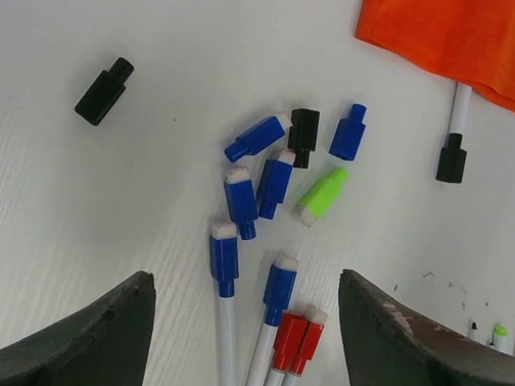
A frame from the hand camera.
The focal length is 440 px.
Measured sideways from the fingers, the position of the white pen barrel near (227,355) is 0.012 metres left.
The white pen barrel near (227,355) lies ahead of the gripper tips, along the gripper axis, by 0.025 metres.
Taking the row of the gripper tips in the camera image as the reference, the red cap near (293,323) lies below it.
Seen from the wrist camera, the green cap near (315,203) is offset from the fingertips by 0.040 metres right.
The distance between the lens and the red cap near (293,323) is 0.268 metres.
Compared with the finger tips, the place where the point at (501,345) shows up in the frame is lower.
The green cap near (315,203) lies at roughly 0.259 metres from the camera.
